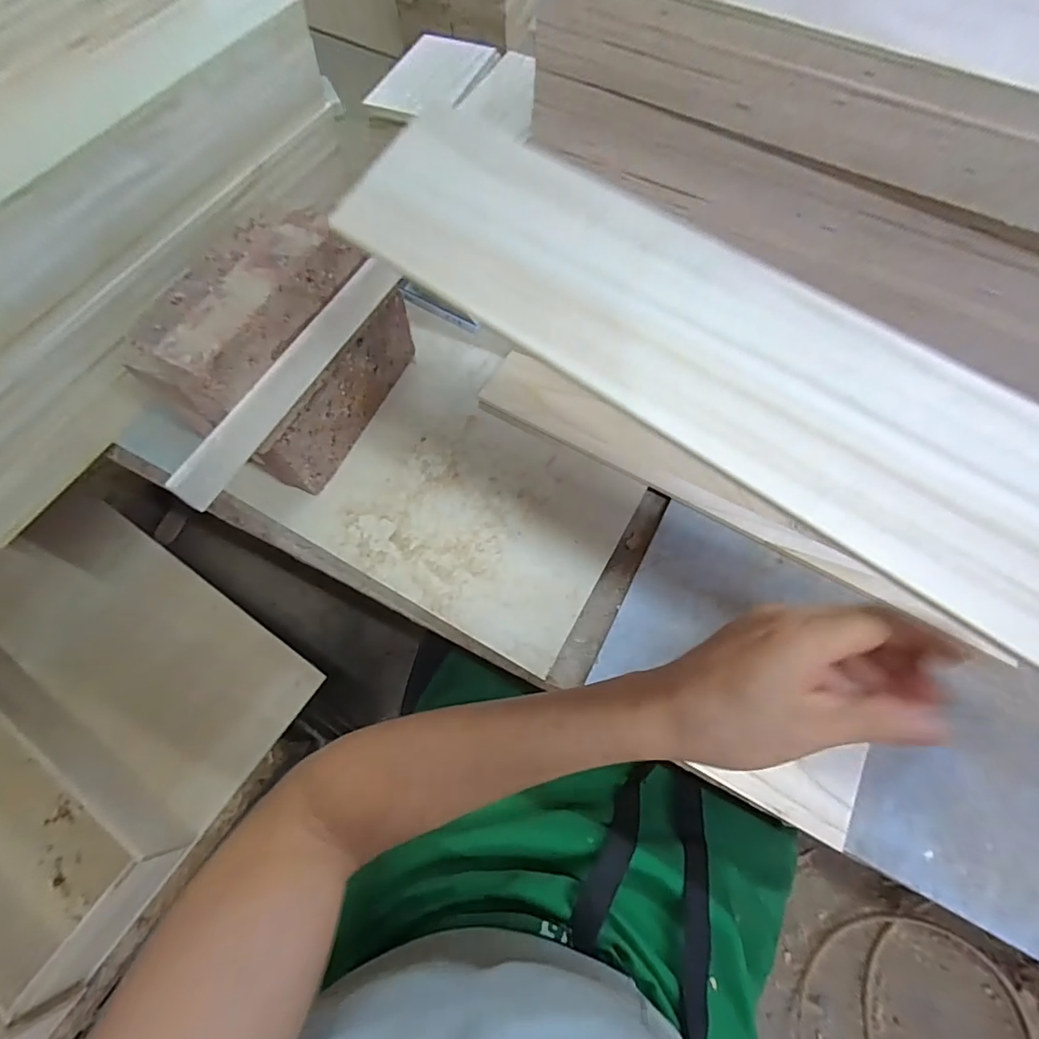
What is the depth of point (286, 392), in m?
0.394
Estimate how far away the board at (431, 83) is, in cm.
54.0
